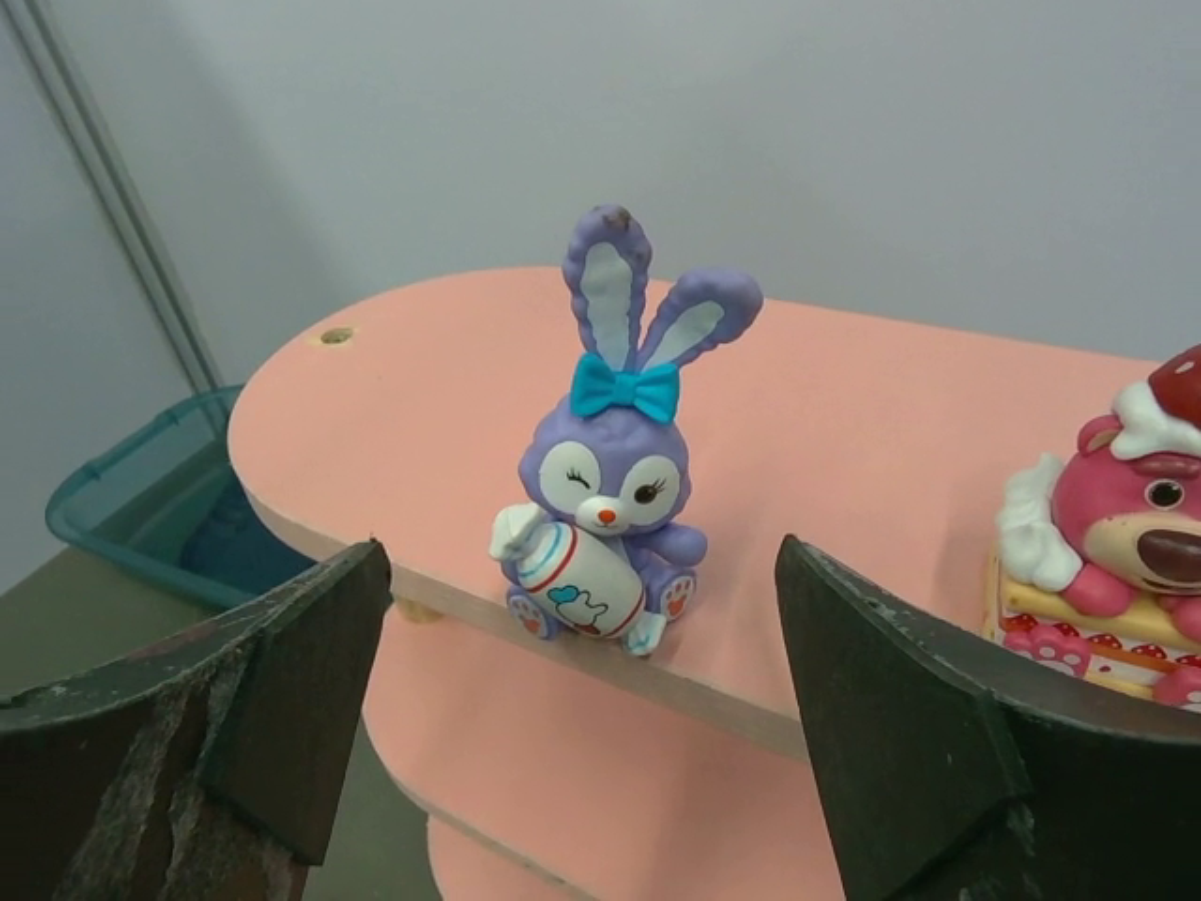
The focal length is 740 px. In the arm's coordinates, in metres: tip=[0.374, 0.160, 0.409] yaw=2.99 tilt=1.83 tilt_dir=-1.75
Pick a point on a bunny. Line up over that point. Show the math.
Bunny: pixel (603, 470)
Spot straight below the gripper: (581, 556)
Gap right in the picture ~ 0.006 m
Gap up in the picture ~ 0.009 m
Picture right, in the arm's axes = (cos(yaw), sin(yaw)) = (cos(2.99), sin(2.99)) = (-0.989, 0.151)
Picture up, in the arm's axes = (-sin(yaw), cos(yaw)) = (-0.151, -0.989)
Move = gap right * picture right + gap up * picture up = 0.006 * (-0.989, 0.151) + 0.009 * (-0.151, -0.989) = (-0.007, -0.008) m
Target = tip + move = (0.374, 0.160) + (-0.007, -0.008) = (0.367, 0.152) m
Length of the move = sqrt((-0.007)**2 + (-0.008)**2) = 0.011 m
Lined up to begin with (within 0.02 m)? 0.011 < 0.02, so yes
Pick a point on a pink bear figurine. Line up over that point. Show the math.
Pink bear figurine: pixel (1098, 530)
Spot straight below the gripper: (581, 556)
Gap right in the picture ~ 0.097 m
Gap up in the picture ~ -0.010 m, ignoring height (the point only appears above the landing spot because of the viewpoint)
Picture right, in the arm's axes = (cos(yaw), sin(yaw)) = (cos(2.99), sin(2.99)) = (-0.989, 0.151)
Picture up, in the arm's axes = (-sin(yaw), cos(yaw)) = (-0.151, -0.989)
Move = gap right * picture right + gap up * picture up = 0.097 * (-0.989, 0.151) + (-0.010) * (-0.151, -0.989) = (-0.094, 0.025) m
Target = tip + move = (0.374, 0.160) + (-0.094, 0.025) = (0.280, 0.185) m
Length of the move = sqrt((-0.094)**2 + 0.025**2) = 0.097 m
Lined up to begin with (within 0.02 m)? 0.097 >= 0.02, so no
